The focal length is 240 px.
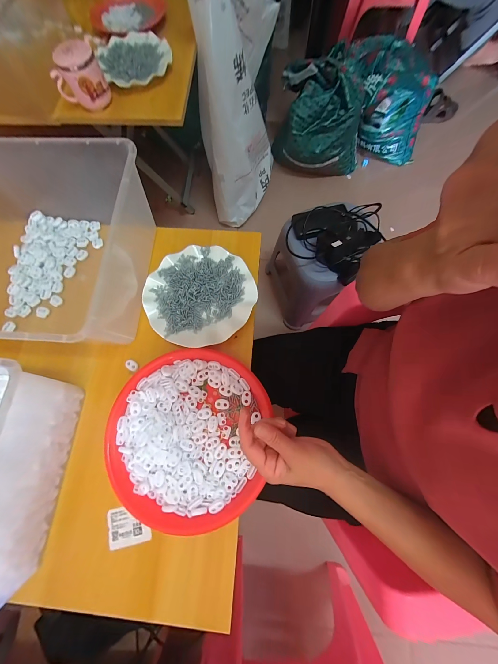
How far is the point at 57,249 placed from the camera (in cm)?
43.5

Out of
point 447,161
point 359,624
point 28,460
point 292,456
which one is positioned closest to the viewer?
point 292,456

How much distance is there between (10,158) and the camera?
0.35 meters

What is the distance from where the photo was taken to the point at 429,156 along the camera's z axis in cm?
117.6

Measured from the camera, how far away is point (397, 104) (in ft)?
2.65

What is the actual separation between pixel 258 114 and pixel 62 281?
0.77m

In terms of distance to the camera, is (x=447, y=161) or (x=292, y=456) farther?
(x=447, y=161)

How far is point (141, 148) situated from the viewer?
0.77 meters

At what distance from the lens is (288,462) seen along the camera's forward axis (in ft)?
0.86

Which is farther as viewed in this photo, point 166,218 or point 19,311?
point 166,218

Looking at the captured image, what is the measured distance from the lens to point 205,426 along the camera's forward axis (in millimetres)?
356

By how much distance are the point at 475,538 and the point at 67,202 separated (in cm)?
70.9

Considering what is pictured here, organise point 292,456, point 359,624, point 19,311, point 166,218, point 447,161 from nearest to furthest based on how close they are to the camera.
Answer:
point 292,456, point 19,311, point 359,624, point 166,218, point 447,161

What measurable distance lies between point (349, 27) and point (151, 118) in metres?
0.96

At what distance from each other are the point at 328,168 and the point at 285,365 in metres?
0.93

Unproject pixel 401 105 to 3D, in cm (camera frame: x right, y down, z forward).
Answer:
(52.4, -77.8, 80.8)

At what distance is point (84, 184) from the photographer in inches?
15.76

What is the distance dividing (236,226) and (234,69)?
0.46 meters

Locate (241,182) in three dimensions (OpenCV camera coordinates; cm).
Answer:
(-2.8, -54.3, 85.4)

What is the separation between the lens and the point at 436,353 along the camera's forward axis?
0.22 metres

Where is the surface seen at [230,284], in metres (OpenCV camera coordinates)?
(-0.032, -0.084, 0.411)

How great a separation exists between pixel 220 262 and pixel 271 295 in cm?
49.7

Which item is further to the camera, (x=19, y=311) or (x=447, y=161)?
(x=447, y=161)
